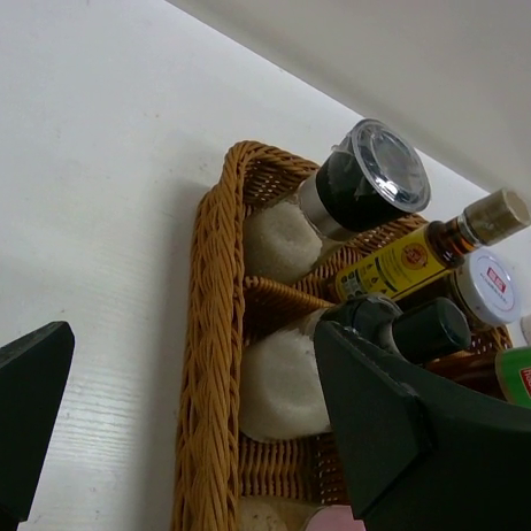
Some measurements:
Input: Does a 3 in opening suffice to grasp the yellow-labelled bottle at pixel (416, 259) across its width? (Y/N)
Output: Y
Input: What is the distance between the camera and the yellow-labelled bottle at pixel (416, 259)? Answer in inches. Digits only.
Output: 12.1
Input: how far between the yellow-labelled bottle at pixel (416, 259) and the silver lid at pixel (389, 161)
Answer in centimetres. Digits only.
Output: 8.7
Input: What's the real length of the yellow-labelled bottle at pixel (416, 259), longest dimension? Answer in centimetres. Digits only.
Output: 14.0
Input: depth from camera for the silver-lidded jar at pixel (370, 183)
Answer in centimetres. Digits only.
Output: 24.0
